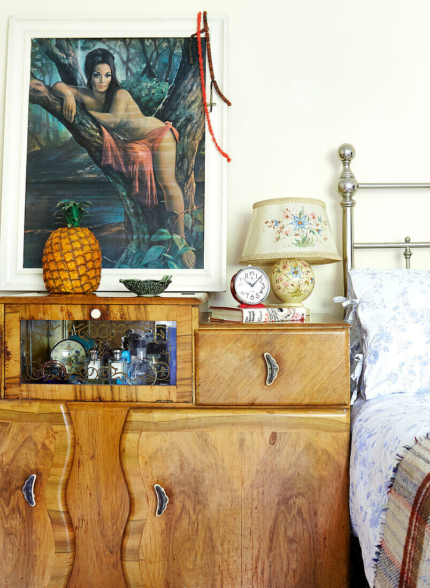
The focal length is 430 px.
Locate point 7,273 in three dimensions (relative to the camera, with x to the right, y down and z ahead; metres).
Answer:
(-0.78, -0.08, 1.63)

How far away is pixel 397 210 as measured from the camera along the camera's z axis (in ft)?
5.52

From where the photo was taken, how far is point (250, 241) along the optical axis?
1.48 meters

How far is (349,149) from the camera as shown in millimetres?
1595

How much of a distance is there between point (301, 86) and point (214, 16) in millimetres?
418

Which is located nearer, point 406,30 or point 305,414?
point 305,414

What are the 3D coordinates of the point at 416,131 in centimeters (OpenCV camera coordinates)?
(78, -63, 167)

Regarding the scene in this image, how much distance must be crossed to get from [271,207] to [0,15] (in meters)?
1.34

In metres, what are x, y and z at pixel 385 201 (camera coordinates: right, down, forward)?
(0.66, -0.36, 1.68)

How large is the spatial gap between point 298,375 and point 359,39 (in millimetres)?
1333

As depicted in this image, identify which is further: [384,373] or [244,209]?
[244,209]

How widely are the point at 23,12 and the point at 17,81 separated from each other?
30 centimetres

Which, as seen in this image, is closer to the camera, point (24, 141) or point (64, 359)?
point (64, 359)

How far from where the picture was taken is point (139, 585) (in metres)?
1.19

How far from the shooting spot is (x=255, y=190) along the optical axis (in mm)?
1679

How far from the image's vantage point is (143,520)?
3.92 ft

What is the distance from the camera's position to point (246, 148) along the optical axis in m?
1.68

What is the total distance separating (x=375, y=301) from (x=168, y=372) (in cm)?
66

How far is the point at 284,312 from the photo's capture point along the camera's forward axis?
129cm

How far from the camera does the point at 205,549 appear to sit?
1.19 m

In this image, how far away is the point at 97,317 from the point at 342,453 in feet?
2.52
